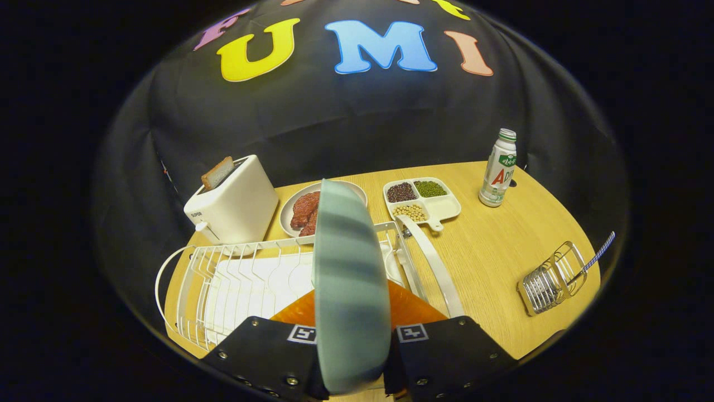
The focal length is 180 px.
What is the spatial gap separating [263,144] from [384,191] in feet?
1.446

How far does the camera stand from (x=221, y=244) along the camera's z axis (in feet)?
0.914

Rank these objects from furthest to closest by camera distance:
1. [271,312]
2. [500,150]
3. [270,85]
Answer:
[270,85] → [500,150] → [271,312]

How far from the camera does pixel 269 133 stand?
0.492m

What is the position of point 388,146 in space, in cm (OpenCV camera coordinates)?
(9.1, -23.7, 57.1)

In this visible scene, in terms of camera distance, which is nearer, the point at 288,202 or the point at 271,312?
the point at 271,312

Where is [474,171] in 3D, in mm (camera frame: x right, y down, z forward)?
(346, -130, 468)

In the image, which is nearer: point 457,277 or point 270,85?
point 457,277

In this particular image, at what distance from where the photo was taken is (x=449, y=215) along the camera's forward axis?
0.325 meters

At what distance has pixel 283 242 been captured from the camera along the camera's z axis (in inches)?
9.88

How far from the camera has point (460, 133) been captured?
55.7 cm

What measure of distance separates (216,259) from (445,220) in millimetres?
524

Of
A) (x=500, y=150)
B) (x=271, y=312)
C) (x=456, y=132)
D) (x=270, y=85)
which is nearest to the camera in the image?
(x=271, y=312)

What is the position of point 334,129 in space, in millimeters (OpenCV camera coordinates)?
(-81, -282, 516)

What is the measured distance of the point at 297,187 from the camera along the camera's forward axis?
0.512 m

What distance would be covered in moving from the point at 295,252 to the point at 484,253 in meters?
0.344

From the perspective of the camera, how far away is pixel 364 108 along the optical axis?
484 mm

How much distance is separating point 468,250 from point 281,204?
1.451 ft

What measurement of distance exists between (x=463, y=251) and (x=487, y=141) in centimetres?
61.2

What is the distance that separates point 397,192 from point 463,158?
0.439m

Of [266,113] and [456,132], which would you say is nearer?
[266,113]

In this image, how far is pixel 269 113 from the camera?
17.66 inches

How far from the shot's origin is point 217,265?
0.939 feet
